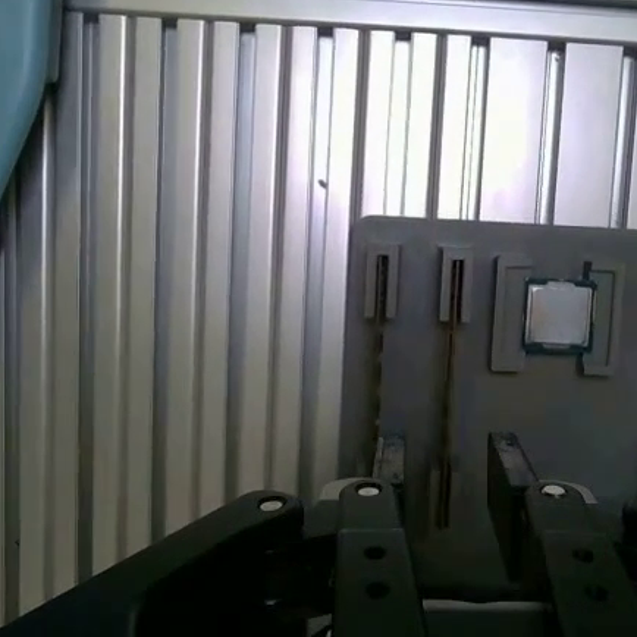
> Quick one: in the image, is the small silver processor down or up from the ram?
Up.
> Which direction, right or left, would a robot push the small silver processor to get it to the grey holder seen at (405, 373)?
Left.
> If the small silver processor stays put, which way does the ram go to reach it, right or left?
Right.
> With the gripper camera view in mind, would the small silver processor be wider than 1.9 centimeters? Answer yes or no.
Yes.
